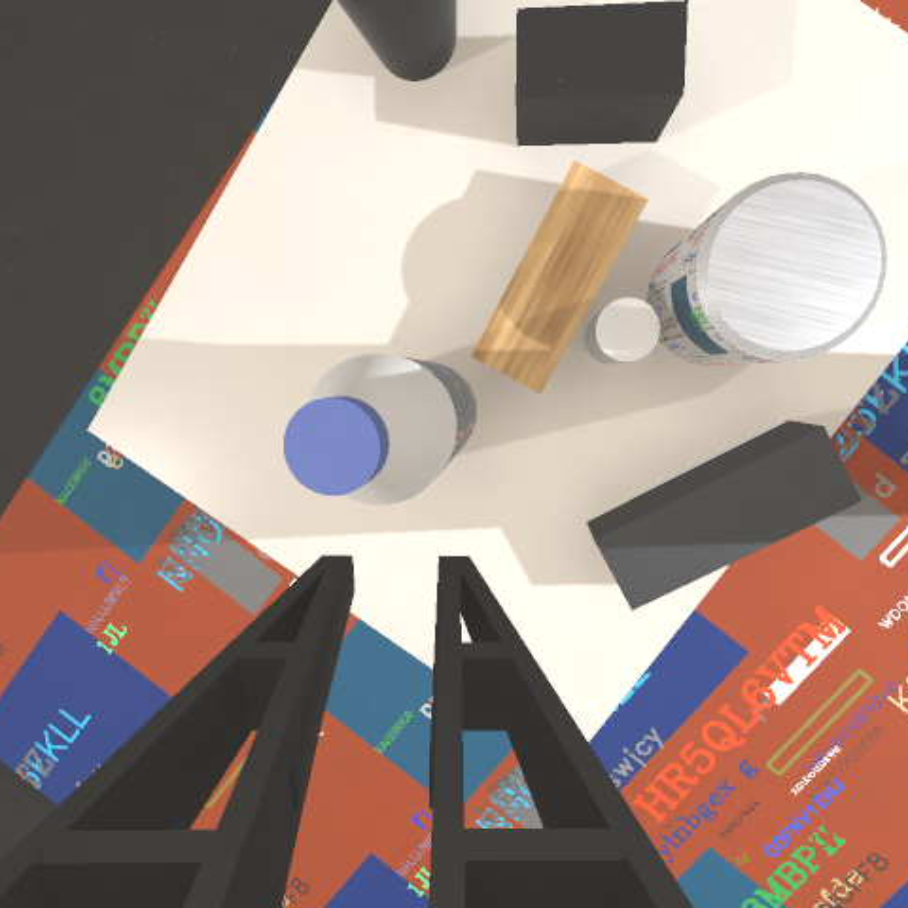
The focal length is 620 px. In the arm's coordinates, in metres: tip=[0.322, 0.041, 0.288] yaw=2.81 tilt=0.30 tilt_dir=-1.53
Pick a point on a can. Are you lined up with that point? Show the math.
Can: pixel (772, 275)
Spot straight below the gripper: (486, 434)
Gap right in the image ≈ 0.119 m
Gap up in the image ≈ 0.077 m
Image right, in the arm's axes = (cos(yaw), sin(yaw)) = (cos(2.81), sin(2.81)) = (-0.946, 0.326)
Image up, in the arm's axes = (-sin(yaw), cos(yaw)) = (-0.326, -0.946)
Move = gap right · image right + gap up · image up = 0.119 · (-0.946, 0.326) + 0.077 · (-0.326, -0.946) = (-0.138, -0.034) m
Target = tip + move = (0.322, 0.041) + (-0.138, -0.034) = (0.184, 0.007) m
Distance to move = √((-0.138)² + (-0.034)²) = 0.142 m
Lined up (within 0.02 m)? 0.142 ≥ 0.02, so no
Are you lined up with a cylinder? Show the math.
Cylinder: pixel (623, 331)
Spot straight below the gripper: (486, 434)
Gap right in the image ≈ 0.069 m
Gap up in the image ≈ 0.058 m
Image right, in the arm's axes = (cos(yaw), sin(yaw)) = (cos(2.81), sin(2.81)) = (-0.946, 0.326)
Image up, in the arm's axes = (-sin(yaw), cos(yaw)) = (-0.326, -0.946)
Move = gap right · image right + gap up · image up = 0.069 · (-0.946, 0.326) + 0.058 · (-0.326, -0.946) = (-0.084, -0.032) m
Target = tip + move = (0.322, 0.041) + (-0.084, -0.032) = (0.238, 0.009) m
Distance to move = √((-0.084)² + (-0.032)²) = 0.090 m
Lined up (within 0.02 m)? 0.090 ≥ 0.02, so no
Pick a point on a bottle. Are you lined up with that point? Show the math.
Bottle: pixel (356, 434)
Spot straight below the gripper: (486, 434)
Gap right in the image ≈ -0.028 m
Gap up in the image ≈ 0.018 m
Image right, in the arm's axes = (cos(yaw), sin(yaw)) = (cos(2.81), sin(2.81)) = (-0.946, 0.326)
Image up, in the arm's axes = (-sin(yaw), cos(yaw)) = (-0.326, -0.946)
Move = gap right · image right + gap up · image up = -0.028 · (-0.946, 0.326) + 0.018 · (-0.326, -0.946) = (0.021, -0.026) m
Target = tip + move = (0.322, 0.041) + (0.021, -0.026) = (0.343, 0.015) m
Distance to move = √(0.021² + (-0.026)²) = 0.033 m
Lined up (within 0.02 m)? 0.033 ≥ 0.02, so no
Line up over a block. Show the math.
Block: pixel (558, 277)
Spot straight below the gripper: (486, 434)
Gap right in the image ≈ 0.038 m
Gap up in the image ≈ 0.086 m
Image right, in the arm's axes = (cos(yaw), sin(yaw)) = (cos(2.81), sin(2.81)) = (-0.946, 0.326)
Image up, in the arm's axes = (-sin(yaw), cos(yaw)) = (-0.326, -0.946)
Move = gap right · image right + gap up · image up = 0.038 · (-0.946, 0.326) + 0.086 · (-0.326, -0.946) = (-0.064, -0.069) m
Target = tip + move = (0.322, 0.041) + (-0.064, -0.069) = (0.258, -0.028) m
Distance to move = √((-0.064)² + (-0.069)²) = 0.094 m
Lined up already (within 0.02 m)? 0.094 ≥ 0.02, so no
